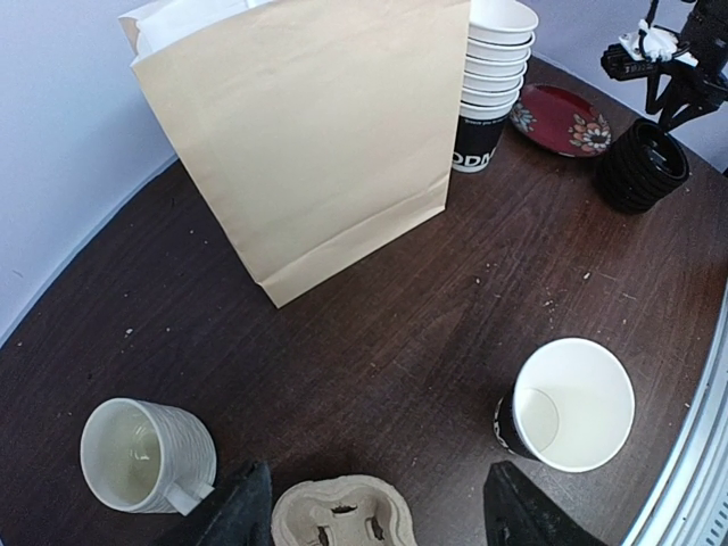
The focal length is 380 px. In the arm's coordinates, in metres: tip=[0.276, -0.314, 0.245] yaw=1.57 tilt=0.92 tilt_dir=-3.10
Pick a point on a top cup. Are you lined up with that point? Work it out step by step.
Top cup: at (498, 22)
Going straight down, the gripper lands at: (393, 476)
Offset right in the picture ≈ 0.107 m
Offset up in the picture ≈ 0.341 m
Picture right, in the arm's axes = (cos(yaw), sin(yaw)) = (cos(1.57), sin(1.57)) = (0.001, 1.000)
Picture up, in the arm's axes = (-sin(yaw), cos(yaw)) = (-1.000, 0.001)
Move = offset right × picture right + offset up × picture up = 0.107 × (0.001, 1.000) + 0.341 × (-1.000, 0.001) = (-0.341, 0.107) m
Target = tip + move = (0.276, -0.314) + (-0.341, 0.107) = (-0.065, -0.207) m
Distance to move = √((-0.341)² + 0.107²) = 0.357 m
Lined up (within 0.02 m)? 0.357 ≥ 0.02, so no
